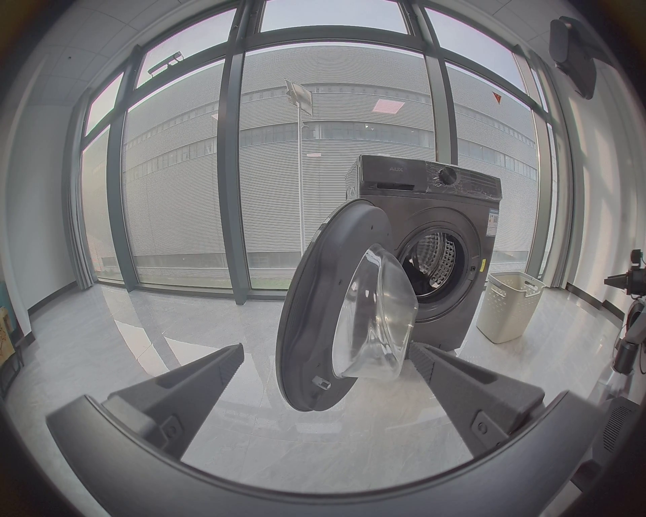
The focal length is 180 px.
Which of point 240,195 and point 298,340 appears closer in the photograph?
point 298,340

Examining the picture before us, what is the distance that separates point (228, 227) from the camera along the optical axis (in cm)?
104.5

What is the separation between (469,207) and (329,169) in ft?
2.78

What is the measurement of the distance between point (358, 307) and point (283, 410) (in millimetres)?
578

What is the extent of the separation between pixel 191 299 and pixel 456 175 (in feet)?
6.03

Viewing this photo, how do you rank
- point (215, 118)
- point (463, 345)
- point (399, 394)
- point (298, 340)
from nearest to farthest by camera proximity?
point (298, 340) → point (399, 394) → point (463, 345) → point (215, 118)

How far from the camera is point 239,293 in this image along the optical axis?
3.903 feet

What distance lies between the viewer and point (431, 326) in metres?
0.64

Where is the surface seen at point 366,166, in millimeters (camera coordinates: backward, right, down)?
(-467, 130, -267)

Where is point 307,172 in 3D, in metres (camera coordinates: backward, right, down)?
(-1.081, -0.094, -0.562)

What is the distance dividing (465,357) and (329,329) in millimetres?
926

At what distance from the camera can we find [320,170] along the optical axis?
3.524ft

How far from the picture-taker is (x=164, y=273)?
51.68 inches

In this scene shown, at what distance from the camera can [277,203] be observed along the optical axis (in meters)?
1.15

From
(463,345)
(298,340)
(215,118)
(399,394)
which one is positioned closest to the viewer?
(298,340)

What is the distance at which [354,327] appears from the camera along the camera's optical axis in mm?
259

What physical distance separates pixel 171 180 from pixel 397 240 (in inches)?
64.92

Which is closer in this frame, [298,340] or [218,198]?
[298,340]

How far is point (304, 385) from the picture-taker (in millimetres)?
202

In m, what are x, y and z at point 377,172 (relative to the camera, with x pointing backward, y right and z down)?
(-0.468, 0.163, -0.251)

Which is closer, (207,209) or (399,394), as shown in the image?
(399,394)

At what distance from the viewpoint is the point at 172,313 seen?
3.399ft

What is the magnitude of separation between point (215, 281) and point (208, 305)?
0.719ft
